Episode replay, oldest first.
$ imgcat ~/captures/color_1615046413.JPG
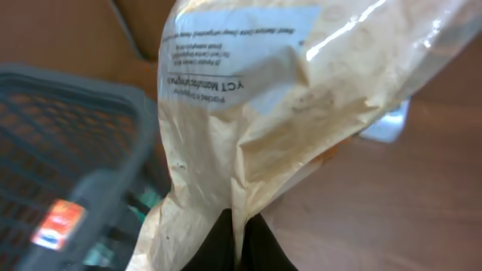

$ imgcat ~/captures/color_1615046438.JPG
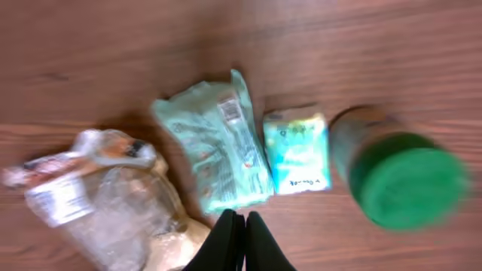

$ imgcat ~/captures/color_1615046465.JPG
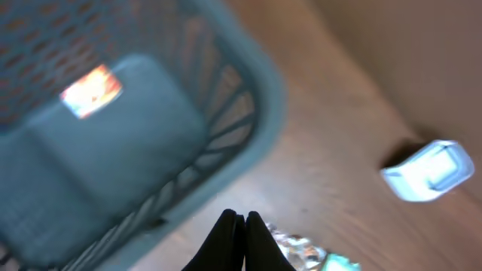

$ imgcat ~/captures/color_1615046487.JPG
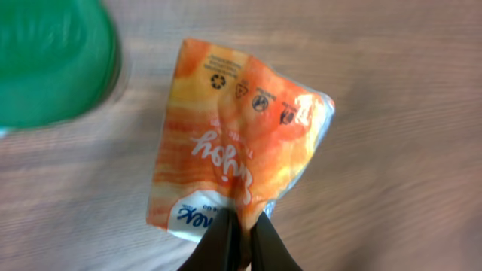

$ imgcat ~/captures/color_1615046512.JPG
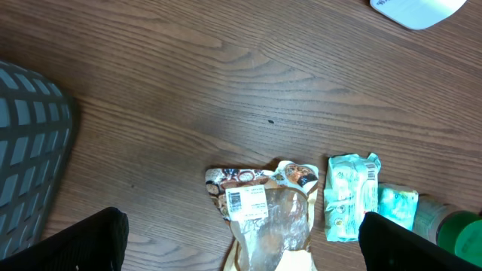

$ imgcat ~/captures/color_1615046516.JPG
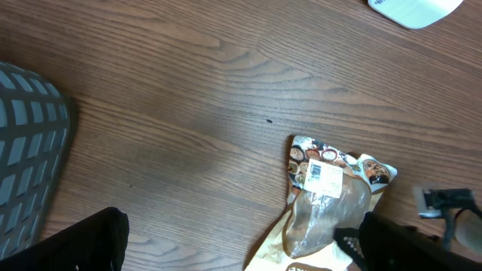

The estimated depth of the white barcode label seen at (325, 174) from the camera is 346 mm.
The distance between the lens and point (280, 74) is 329 mm.
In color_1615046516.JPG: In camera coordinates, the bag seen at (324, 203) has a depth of 347 mm.
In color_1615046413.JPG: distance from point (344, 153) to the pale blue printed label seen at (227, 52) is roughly 494 mm
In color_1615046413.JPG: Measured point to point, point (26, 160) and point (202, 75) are 451 mm apart.
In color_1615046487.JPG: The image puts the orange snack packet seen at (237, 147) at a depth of 82 mm.
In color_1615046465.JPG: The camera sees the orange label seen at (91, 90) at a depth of 398 mm.
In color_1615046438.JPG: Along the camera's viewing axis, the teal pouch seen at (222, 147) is 213 mm out.
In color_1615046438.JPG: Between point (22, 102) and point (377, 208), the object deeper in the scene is point (22, 102).
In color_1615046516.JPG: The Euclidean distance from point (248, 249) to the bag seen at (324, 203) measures 128 mm.
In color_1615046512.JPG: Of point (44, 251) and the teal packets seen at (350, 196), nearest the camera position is point (44, 251).
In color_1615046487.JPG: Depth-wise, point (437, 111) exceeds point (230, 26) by 100 mm.
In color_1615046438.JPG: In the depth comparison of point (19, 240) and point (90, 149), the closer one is point (90, 149).
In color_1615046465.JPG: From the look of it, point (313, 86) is 547 mm from the camera.
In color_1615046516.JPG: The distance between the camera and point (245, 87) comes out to 327 mm.
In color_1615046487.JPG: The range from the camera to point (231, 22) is 187 mm.
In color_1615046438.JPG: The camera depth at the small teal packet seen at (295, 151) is 209 mm.
